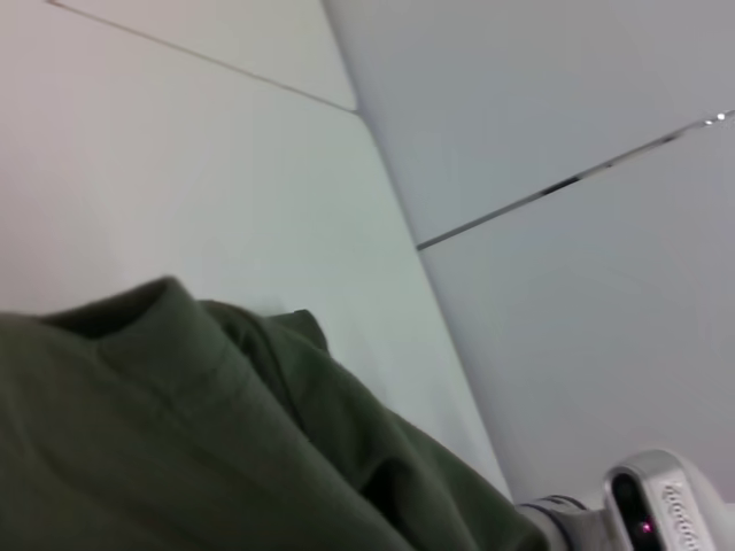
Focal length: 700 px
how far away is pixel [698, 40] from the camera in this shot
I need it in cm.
70.9 cm
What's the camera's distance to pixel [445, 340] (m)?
0.821 m
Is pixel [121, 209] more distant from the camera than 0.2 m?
Yes
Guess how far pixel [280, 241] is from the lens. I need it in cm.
57.8 cm
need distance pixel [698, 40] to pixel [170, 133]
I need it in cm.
53.6 cm
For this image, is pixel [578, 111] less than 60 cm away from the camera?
No
